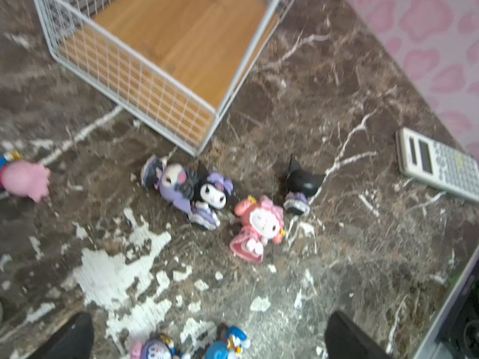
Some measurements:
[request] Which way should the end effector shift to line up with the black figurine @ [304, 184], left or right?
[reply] For alignment with the black figurine @ [304, 184], the direction of travel is right.
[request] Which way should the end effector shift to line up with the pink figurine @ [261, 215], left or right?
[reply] For alignment with the pink figurine @ [261, 215], the direction of travel is right.
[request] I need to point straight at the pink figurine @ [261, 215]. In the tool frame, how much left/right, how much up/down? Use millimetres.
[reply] Aligning the claw with the pink figurine @ [261, 215] in the gripper frame takes 53 mm to the right and 60 mm down.
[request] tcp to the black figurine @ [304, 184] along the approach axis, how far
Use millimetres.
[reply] Looking down the gripper's axis, the fingertips are behind the black figurine @ [304, 184] by 208 mm.
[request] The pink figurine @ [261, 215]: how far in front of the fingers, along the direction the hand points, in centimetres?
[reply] Only counting the approach direction, the pink figurine @ [261, 215] is forward of the fingertip plane by 15.5 cm.
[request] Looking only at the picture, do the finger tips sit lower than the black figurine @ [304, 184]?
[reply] Yes.
